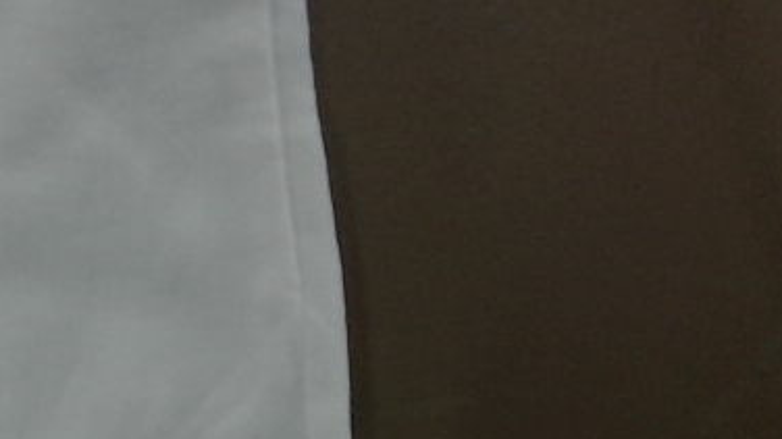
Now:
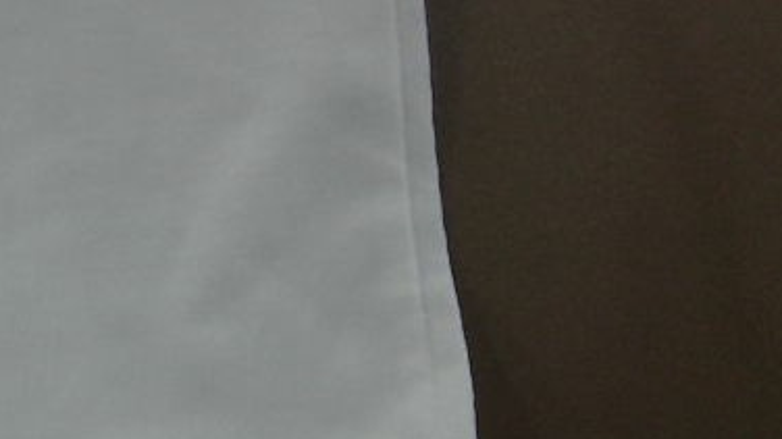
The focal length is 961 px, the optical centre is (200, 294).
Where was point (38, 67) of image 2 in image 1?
out of view
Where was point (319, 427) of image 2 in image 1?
[155, 298]
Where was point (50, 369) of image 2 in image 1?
out of view
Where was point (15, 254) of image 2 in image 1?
out of view
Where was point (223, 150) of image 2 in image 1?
out of view
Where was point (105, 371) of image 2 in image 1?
out of view
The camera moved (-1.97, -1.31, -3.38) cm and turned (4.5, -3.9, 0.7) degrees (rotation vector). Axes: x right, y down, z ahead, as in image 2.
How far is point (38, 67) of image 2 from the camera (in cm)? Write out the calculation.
In image 1: out of view, so can't triangulate
Depth ≈ 19.3 cm
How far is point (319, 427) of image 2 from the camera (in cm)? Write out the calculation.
In image 1: (155, 298)
Lens distortion: small
With the camera's turn undone = (155, 298) rotated by (-4.5, 3.9, -0.7) degrees = (221, 374)
Shift in x = 221 − 319 = -98 px
Pixels from centre = 221 − 200 = 21 px
Depth = (focal length × move right − pixels from centre × move ahead) ÷ shift = (961 × (-1.97) − 21 × (-3.38)) ÷ (-98) = (-1893.17 − (-70.98)) ÷ (-98) = -1822.19 ÷ (-98) = 18.6 cm
